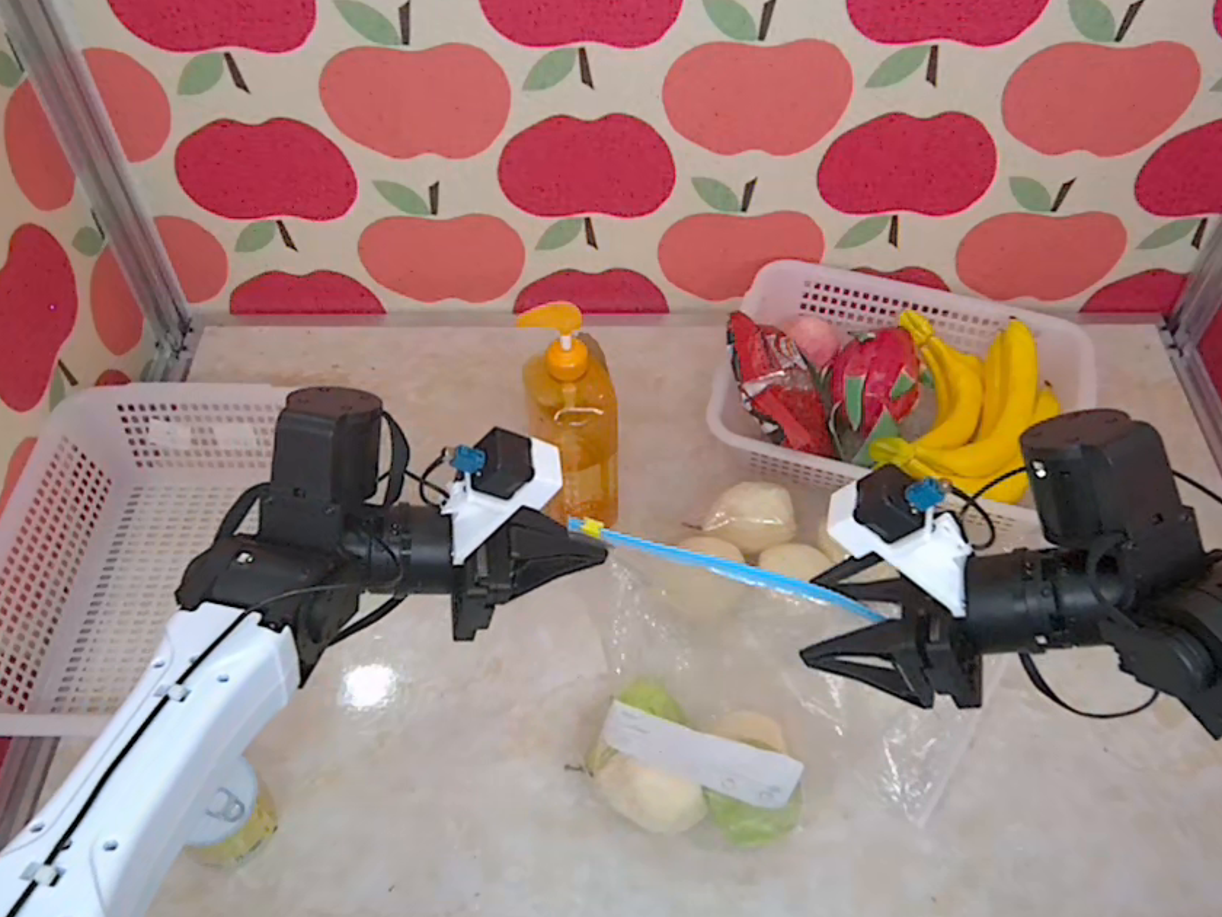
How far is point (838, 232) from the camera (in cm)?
119.1
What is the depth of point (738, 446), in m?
1.00
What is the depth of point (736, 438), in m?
1.00
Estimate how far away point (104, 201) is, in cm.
110.7
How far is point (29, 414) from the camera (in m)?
0.99
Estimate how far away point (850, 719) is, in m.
0.87
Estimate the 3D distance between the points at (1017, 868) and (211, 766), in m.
0.64
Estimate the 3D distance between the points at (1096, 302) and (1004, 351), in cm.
26.8
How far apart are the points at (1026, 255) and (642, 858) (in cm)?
77.9
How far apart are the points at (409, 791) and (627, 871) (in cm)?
19.4
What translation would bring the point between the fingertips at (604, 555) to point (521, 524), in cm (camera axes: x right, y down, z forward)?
-5.2, -2.4, -3.5
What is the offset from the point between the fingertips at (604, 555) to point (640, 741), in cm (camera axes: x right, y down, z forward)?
2.5, 13.2, 2.1
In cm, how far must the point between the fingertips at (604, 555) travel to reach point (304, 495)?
20.4
